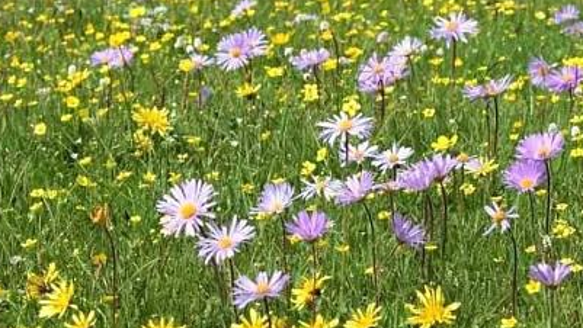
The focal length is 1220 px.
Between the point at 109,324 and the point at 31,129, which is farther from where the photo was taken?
the point at 31,129

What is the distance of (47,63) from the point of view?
5210mm

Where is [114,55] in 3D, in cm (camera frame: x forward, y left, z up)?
(476, 69, 42)

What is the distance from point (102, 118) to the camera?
4354mm

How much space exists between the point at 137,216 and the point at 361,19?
7.19 ft

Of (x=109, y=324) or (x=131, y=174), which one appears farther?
(x=131, y=174)

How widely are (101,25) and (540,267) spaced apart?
349 centimetres

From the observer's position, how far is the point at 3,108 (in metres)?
4.60

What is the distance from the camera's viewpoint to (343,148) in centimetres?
372

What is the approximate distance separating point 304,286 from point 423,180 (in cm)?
45

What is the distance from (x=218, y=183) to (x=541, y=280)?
4.47 feet

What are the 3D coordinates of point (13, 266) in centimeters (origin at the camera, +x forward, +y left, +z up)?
(337, 76, -28)

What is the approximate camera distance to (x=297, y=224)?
2769 millimetres

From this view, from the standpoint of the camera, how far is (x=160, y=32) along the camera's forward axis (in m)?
5.52

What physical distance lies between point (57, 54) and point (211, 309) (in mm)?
2625

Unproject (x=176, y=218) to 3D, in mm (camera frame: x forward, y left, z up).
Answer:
(2892, 271, -129)

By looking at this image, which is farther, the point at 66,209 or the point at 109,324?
the point at 66,209

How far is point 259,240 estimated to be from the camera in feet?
10.8

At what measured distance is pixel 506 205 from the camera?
3382 millimetres

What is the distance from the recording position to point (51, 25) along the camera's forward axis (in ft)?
18.8

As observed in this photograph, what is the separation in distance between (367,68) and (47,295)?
1.44 metres

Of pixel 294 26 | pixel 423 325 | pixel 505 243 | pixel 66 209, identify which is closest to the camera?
pixel 423 325

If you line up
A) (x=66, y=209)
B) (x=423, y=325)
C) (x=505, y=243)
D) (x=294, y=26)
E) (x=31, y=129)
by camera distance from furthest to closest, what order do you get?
(x=294, y=26) > (x=31, y=129) > (x=66, y=209) > (x=505, y=243) > (x=423, y=325)
